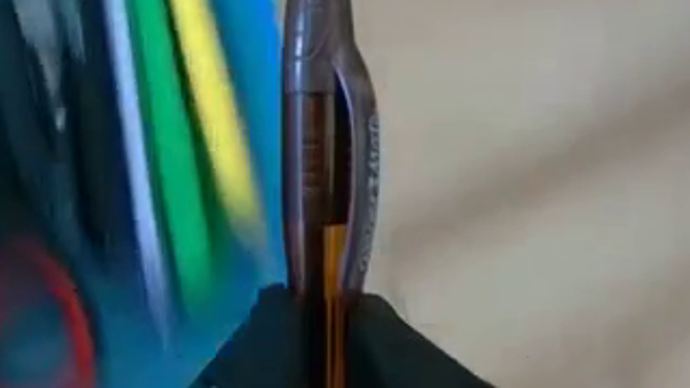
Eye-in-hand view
the yellow pen near (190, 11) or the spot at (509, 91) nearer camera ... yellow pen near (190, 11)
distance the spot at (643, 141) to the spot at (509, 91) (millimeters) ... 72
distance the yellow pen near (190, 11) to the spot at (380, 16) (millimeters) ... 86
the thin brown-orange pen near (320, 130) depth (millimeters) ... 99
